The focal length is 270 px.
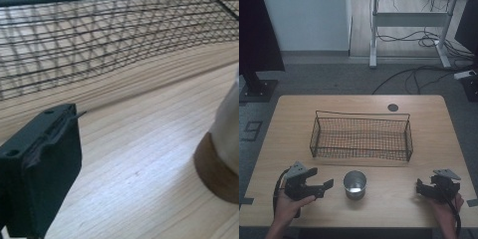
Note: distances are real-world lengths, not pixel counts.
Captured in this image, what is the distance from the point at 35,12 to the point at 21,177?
259mm

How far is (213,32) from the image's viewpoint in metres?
0.331

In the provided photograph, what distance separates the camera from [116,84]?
0.245m

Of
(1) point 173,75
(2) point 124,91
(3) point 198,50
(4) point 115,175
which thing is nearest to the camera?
(4) point 115,175

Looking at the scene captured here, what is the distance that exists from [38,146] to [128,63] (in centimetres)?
19.5

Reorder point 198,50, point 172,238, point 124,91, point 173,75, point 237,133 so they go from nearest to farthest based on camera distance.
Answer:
point 237,133, point 172,238, point 124,91, point 173,75, point 198,50

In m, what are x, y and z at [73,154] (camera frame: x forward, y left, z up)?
(0.102, 0.016, -0.013)

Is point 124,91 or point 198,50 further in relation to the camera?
point 198,50

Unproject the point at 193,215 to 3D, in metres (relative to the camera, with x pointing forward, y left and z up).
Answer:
(0.177, -0.051, -0.067)

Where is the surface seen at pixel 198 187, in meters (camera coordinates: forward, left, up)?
(0.191, -0.059, -0.051)

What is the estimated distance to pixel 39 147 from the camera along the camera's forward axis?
0.080m

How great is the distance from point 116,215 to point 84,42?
0.570ft

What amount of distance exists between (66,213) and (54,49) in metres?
0.155

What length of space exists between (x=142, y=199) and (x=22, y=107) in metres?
0.114

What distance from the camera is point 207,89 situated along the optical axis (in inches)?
10.30

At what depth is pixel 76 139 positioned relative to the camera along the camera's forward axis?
104 mm

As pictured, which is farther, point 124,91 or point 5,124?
point 124,91

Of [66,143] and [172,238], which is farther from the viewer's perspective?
[172,238]

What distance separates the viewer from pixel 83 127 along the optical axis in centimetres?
21.2

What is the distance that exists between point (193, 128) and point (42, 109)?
0.125 metres

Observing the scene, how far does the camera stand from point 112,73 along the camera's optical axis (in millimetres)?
253

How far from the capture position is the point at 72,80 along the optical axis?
9.42 inches

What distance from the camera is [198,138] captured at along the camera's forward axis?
0.220 meters
